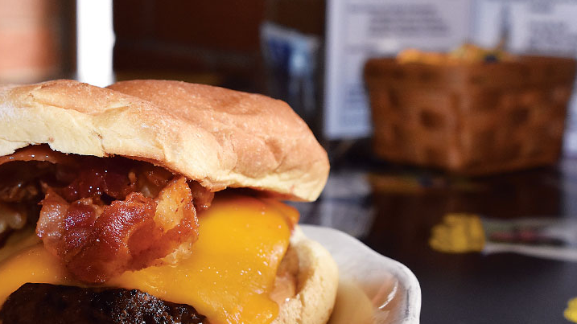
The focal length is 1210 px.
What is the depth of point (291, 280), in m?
0.385
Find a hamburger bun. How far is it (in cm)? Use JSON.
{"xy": [171, 145], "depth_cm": 33.4}
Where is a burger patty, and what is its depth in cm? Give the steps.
Location: (87, 318)
Opposite edges: (2, 318), (203, 317)
Apparent size = √((203 - 2)² + (318 - 317)²) = 201 px
Physical size ≈ 5.7 cm
Depth = focal length · physical size / apparent size = 1210 · 5.7 / 201 = 34.3 cm
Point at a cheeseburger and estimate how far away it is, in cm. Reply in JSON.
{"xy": [129, 238], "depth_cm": 33.8}
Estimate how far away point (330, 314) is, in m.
0.382
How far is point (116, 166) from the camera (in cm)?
35.2
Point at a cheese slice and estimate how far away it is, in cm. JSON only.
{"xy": [195, 280], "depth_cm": 34.7}
